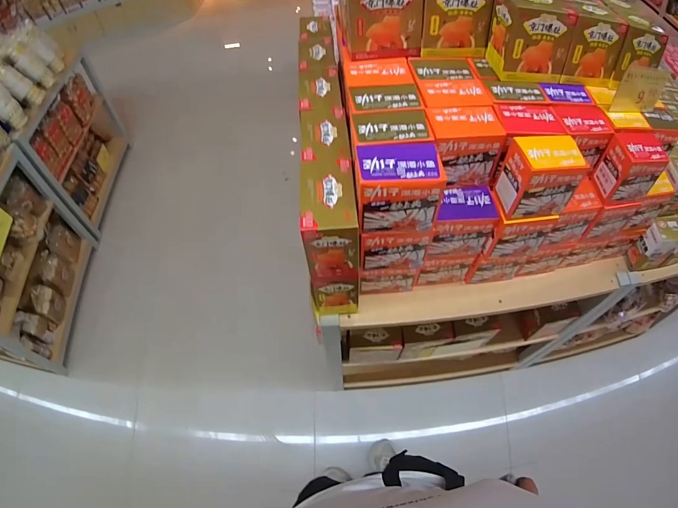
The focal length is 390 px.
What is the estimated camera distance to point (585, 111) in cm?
57.4

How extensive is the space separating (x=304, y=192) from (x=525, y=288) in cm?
56.6

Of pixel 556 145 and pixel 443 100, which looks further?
pixel 443 100

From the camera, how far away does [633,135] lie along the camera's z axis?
1.803ft

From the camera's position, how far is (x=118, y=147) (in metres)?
2.162

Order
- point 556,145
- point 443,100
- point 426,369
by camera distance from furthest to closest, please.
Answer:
point 426,369, point 443,100, point 556,145

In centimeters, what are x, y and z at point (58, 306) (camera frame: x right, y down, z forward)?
(-137.7, 31.2, 154.0)

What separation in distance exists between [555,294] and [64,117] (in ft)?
7.098

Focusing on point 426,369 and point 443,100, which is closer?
point 443,100

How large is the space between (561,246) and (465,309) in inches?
9.88

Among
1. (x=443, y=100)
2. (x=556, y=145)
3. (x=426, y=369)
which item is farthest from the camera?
(x=426, y=369)

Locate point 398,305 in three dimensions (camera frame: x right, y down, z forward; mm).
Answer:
(125, 108, 799)

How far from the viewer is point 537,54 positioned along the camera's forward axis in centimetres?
55.6

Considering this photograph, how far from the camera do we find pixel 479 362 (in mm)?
1409

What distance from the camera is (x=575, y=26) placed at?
0.502 meters

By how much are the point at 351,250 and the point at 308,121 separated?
0.250 meters

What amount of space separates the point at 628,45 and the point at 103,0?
4.446 meters

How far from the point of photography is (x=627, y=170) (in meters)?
0.532

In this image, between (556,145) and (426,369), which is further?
(426,369)

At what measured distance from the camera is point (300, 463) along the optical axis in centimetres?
137.0

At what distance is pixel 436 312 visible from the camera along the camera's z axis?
793 mm

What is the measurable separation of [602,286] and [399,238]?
63.2cm

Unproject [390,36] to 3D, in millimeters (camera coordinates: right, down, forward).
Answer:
(102, -385, 607)
